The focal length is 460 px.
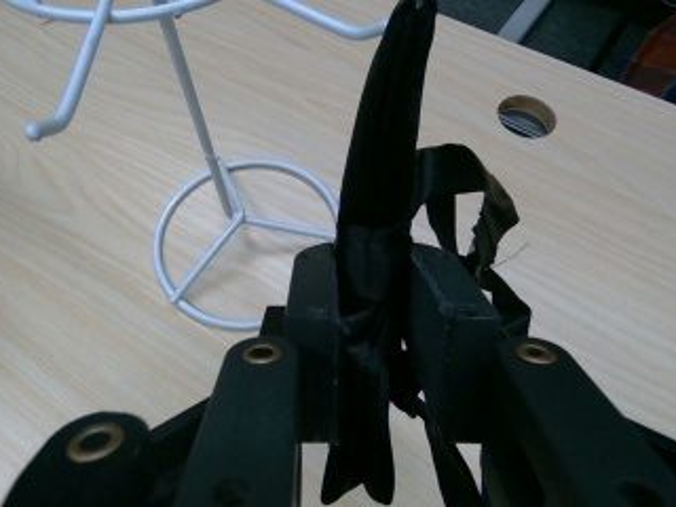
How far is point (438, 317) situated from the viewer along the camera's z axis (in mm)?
78

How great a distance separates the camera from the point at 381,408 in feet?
0.30

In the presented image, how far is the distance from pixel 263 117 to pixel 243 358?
1.131 ft

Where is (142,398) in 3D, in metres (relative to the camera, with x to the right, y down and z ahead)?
(-0.119, 0.088, 0.278)

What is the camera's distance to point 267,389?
6.2cm

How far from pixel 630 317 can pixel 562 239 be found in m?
0.07

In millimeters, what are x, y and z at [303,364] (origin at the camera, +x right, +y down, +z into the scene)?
(-6, 19, 77)

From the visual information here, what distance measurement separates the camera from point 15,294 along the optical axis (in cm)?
30.7

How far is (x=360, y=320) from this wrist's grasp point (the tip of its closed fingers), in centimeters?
2.0

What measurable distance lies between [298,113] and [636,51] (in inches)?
34.50

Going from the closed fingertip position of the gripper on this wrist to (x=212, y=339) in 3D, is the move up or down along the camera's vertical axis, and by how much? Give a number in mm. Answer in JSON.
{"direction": "down", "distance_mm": 49}

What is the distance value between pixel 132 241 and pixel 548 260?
29.7cm

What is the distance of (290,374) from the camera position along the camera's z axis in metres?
0.07

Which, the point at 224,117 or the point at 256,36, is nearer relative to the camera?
the point at 224,117

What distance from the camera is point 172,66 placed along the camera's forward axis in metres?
0.41

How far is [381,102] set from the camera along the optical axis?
0.276ft

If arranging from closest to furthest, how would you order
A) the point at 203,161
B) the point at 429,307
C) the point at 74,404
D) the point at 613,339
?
the point at 429,307, the point at 74,404, the point at 613,339, the point at 203,161

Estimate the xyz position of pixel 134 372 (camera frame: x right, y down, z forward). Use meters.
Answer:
(-0.128, 0.075, 0.285)

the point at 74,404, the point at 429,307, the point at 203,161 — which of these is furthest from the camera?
the point at 203,161

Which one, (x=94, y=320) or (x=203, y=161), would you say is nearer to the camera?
(x=94, y=320)

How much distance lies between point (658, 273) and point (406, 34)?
32.6 cm

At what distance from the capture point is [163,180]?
0.35 metres

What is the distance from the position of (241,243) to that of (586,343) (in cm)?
24.0

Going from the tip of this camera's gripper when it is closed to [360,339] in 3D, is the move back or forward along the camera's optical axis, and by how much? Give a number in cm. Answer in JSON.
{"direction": "back", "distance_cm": 1.9}

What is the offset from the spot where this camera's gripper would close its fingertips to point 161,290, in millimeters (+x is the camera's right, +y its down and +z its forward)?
(-127, 19, 198)

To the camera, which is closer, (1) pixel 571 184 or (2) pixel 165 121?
(1) pixel 571 184

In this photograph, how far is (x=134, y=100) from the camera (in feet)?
1.29
